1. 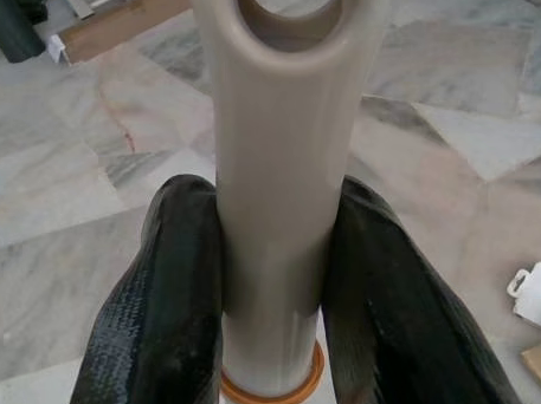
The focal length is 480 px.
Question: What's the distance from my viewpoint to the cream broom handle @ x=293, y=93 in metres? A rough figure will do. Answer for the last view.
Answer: about 0.06 metres

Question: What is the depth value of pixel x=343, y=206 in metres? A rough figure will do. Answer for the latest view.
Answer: about 0.08 metres

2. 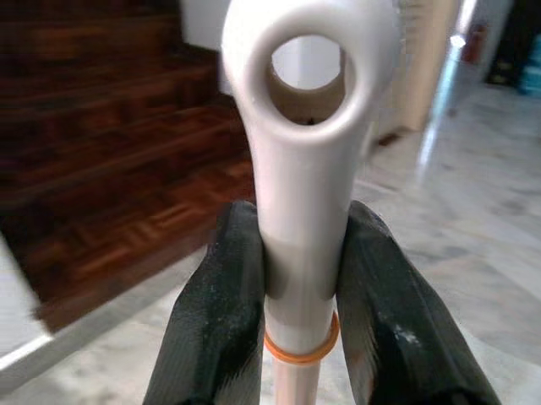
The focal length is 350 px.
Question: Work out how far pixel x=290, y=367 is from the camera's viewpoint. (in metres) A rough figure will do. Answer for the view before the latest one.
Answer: about 0.10 metres

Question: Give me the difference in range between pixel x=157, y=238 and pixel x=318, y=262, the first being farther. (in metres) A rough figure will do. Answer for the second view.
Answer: about 0.88 metres

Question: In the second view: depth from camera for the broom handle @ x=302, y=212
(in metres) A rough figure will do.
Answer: about 0.07 metres

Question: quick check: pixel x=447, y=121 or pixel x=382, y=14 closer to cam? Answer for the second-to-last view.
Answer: pixel x=382, y=14

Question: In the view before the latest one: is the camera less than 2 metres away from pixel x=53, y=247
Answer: yes

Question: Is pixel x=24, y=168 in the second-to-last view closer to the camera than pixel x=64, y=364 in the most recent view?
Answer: no

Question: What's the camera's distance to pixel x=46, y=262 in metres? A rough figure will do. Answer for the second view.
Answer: about 0.88 metres

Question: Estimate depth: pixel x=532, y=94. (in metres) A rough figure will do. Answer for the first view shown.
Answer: about 1.04 metres

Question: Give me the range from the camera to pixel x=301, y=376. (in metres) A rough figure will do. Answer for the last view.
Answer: about 0.11 metres

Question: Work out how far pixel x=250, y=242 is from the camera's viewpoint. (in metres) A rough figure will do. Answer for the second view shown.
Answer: about 0.08 metres

